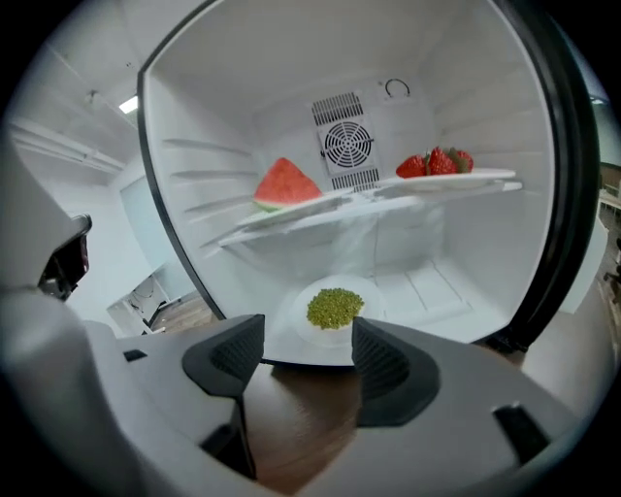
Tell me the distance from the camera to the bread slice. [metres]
I can't tell, because I don't see any bread slice.

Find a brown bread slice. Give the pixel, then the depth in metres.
I don't see a brown bread slice.

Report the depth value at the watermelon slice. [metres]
0.163 meters

